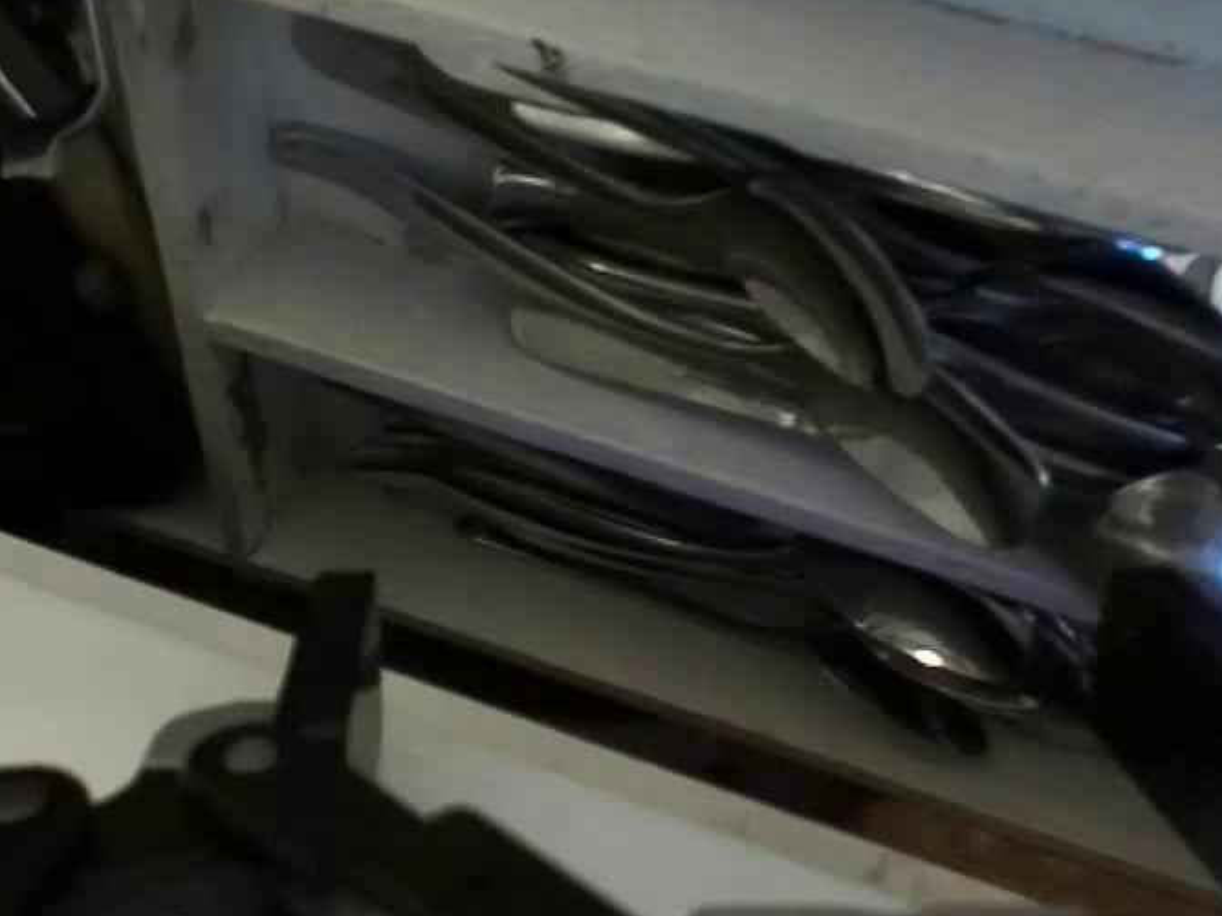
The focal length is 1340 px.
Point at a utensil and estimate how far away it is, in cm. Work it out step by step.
Location: (893, 433)
Endpoints: (587, 322), (1023, 505)
Size in the image = sqrt((1023 - 587)^2 + (505 - 322)^2) = 473 px
True size ≈ 8.6 cm
Depth = focal length * true size / size in the image = 1340 * 8.6 / 473 = 24.4 cm
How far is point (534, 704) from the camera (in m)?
0.33
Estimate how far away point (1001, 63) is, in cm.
20.3
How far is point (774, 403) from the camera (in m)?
0.25
